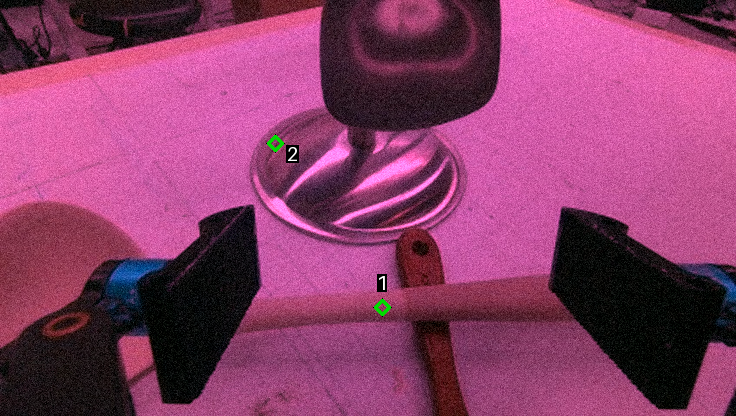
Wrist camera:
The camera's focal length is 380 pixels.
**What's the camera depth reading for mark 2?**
Roughly 0.273m.

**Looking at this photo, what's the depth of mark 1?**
Approximately 0.163m.

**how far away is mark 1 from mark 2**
Around 0.160m.

